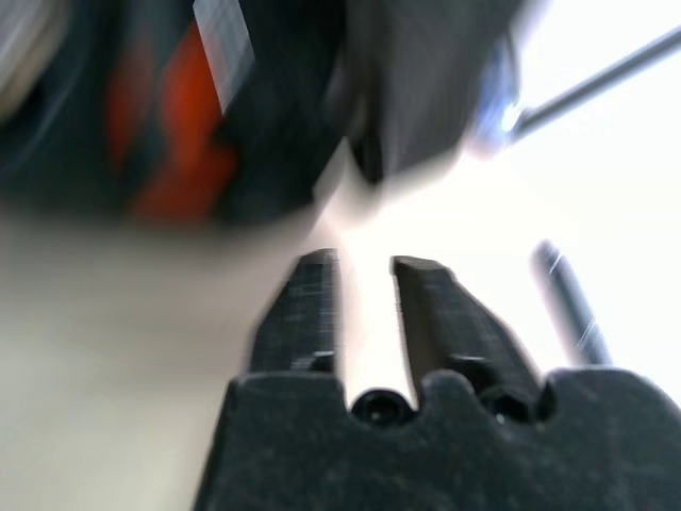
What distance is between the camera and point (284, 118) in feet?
0.434

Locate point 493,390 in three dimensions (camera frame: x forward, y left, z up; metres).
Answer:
(0.068, -0.026, -0.023)

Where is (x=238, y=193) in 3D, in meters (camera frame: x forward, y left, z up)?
(0.146, 0.033, 0.020)

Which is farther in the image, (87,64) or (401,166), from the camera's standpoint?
(401,166)

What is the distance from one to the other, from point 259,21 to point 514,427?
11.7 centimetres

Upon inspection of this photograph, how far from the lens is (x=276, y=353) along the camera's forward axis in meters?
0.071

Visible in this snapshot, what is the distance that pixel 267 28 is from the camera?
0.119 metres

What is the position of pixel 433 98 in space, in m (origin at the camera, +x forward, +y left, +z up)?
(0.139, -0.033, 0.051)

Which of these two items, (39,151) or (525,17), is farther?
(525,17)

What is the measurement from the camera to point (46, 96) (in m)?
0.106

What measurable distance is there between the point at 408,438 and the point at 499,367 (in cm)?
2.7

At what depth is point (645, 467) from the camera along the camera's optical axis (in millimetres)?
48

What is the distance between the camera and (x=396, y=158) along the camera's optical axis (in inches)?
5.84

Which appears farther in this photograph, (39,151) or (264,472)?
(39,151)

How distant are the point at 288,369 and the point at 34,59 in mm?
99

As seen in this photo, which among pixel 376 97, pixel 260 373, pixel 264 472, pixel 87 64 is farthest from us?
pixel 376 97

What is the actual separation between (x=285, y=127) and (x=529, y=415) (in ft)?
0.349

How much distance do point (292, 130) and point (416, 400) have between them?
0.098m

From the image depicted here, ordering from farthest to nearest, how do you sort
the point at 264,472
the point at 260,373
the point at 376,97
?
the point at 376,97, the point at 260,373, the point at 264,472

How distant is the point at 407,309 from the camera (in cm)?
9.3

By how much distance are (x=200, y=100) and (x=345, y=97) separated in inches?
1.74

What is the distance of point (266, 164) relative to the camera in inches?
5.57

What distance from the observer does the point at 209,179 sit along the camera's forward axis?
0.449 feet
